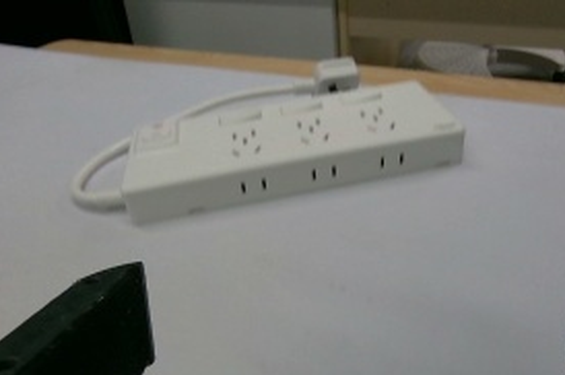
Operator: Which direction, right or left, in the image should the plug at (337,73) be carried to place it onto the power strip?
Robot: left
Operator: With left and right reversed by mistake, which of the power strip or the plug would be picked as 'the one on the right'?
Robot: the power strip
Operator: Scanning the photo from top to bottom, do you reach the plug before the power strip?
Robot: yes
Operator: After a quarter turn clockwise of the image, which of the power strip or the plug lies closer to the left edge?
Robot: the power strip
